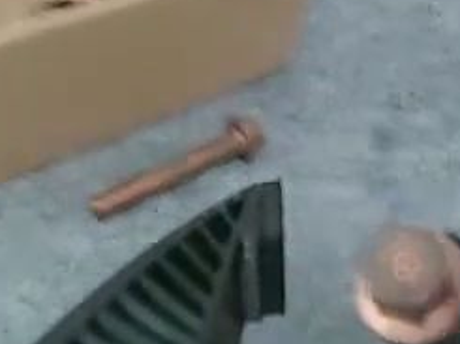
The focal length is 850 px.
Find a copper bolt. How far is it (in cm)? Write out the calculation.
Position in the image: (239, 141)
Edge pixels: (92, 212), (260, 128)
Size in the image = sqrt((260 - 92)^2 + (212 - 128)^2) = 188 px
Actual size ≈ 7.3 cm
Distance = focal length * actual size / size in the image = 850 * 7.3 / 188 = 33.0 cm
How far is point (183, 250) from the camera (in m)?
0.11
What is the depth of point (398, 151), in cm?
37.3
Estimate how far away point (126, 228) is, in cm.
31.8
